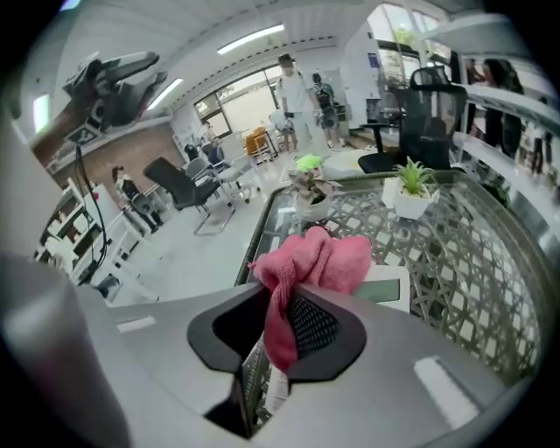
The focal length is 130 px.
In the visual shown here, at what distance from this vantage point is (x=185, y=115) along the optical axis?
3.048 metres

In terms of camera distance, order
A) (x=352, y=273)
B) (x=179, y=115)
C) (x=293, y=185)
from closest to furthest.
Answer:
(x=352, y=273)
(x=293, y=185)
(x=179, y=115)

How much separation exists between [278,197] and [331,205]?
132 mm

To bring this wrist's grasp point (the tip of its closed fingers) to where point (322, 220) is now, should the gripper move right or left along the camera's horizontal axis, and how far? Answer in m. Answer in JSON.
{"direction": "right", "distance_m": 0.087}

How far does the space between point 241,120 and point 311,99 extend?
3.205 m

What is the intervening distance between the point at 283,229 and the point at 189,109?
5326 millimetres

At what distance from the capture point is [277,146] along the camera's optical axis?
11.729ft

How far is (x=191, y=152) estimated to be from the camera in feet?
7.038

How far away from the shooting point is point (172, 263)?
1287mm

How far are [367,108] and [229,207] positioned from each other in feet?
13.443

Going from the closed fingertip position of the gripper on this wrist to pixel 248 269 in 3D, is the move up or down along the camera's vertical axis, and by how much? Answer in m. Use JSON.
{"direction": "down", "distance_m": 0.025}

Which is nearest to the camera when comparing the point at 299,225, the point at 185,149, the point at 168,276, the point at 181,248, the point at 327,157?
the point at 299,225

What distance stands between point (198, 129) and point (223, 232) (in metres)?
4.159

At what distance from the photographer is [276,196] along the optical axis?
0.337 meters

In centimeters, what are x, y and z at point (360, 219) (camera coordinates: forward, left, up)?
(21.9, -14.5, -0.2)

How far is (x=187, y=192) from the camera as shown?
3.748 ft

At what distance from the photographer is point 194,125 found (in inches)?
129.68

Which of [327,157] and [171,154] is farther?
[171,154]

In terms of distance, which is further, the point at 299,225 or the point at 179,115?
the point at 179,115

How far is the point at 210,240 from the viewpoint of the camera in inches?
55.47

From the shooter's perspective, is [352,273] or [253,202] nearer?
[352,273]

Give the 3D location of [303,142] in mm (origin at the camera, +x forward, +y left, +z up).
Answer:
(1707, -322, 1089)

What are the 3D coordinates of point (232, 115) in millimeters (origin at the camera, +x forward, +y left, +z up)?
(3422, 1545, 3277)

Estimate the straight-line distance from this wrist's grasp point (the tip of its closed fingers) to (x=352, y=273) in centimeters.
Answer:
7.3

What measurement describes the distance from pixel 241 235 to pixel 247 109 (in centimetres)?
408.5

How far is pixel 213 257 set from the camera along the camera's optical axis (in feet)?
3.898

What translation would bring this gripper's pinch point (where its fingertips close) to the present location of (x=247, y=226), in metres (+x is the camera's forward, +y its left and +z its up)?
(1.309, 0.362, -0.033)
